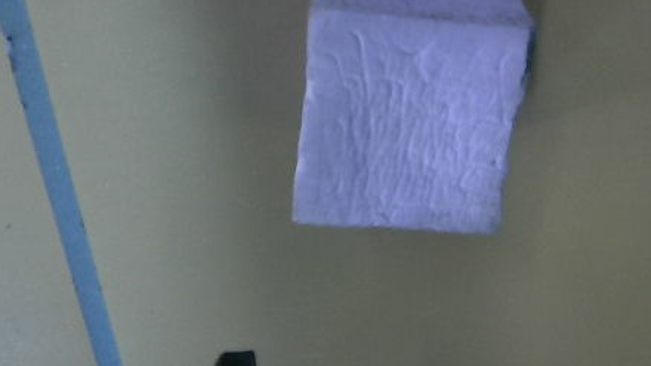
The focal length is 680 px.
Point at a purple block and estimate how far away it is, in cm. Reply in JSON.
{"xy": [419, 49], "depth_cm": 17.1}
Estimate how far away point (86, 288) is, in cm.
26.7
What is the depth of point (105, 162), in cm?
24.5
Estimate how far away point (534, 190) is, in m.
0.255
